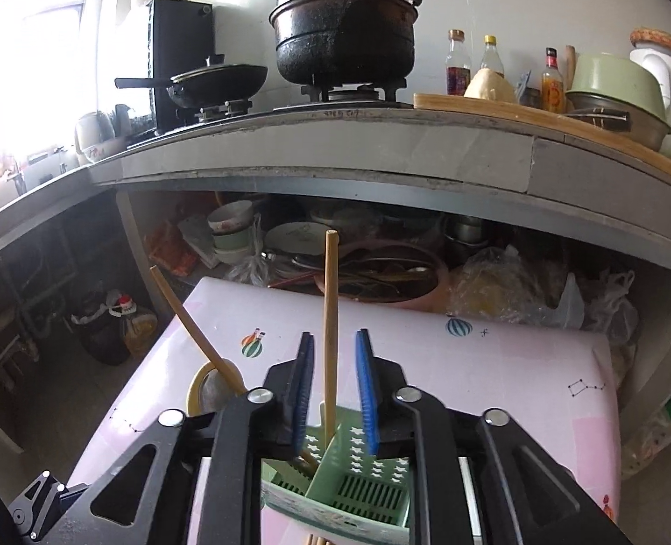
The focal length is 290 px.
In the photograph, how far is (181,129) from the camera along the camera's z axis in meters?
0.501

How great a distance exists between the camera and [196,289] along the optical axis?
519mm

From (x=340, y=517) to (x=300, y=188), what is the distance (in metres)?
0.370

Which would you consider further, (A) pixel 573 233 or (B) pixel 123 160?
(B) pixel 123 160

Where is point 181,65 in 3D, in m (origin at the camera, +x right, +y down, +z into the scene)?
(-0.578, -0.776, 0.750)

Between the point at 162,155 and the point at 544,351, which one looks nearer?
the point at 544,351

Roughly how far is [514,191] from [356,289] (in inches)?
15.45

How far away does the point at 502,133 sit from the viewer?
0.204 m

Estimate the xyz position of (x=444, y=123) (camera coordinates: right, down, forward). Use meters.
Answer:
(0.101, -0.137, 0.227)

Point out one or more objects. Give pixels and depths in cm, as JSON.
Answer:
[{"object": "grey counter", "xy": [328, 160], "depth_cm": 29.8}, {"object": "pale green star-patterned utensil holder", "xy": [352, 483], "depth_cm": 21.6}, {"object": "black pot", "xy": [347, 34], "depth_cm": 32.9}]

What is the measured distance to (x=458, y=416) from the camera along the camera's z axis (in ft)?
0.229

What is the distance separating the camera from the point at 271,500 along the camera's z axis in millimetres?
179

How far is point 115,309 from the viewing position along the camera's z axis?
0.733 m

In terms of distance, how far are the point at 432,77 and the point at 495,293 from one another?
0.602 meters

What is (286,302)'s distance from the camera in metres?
0.467

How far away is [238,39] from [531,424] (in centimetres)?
135.6

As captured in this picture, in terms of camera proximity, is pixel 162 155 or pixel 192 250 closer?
pixel 162 155

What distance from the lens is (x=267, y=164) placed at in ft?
1.103
